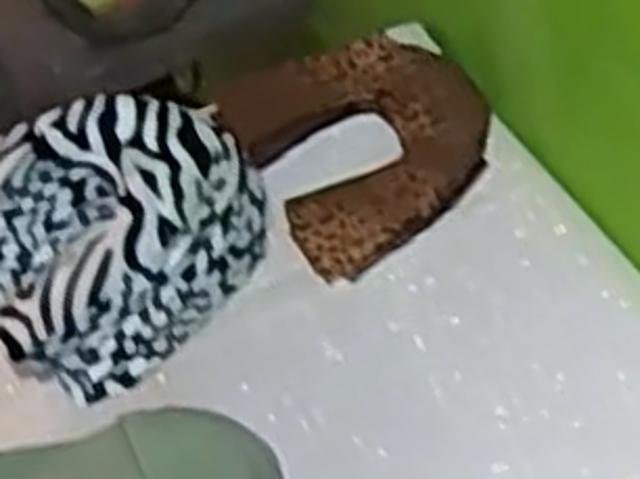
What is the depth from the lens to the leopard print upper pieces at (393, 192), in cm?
94.2
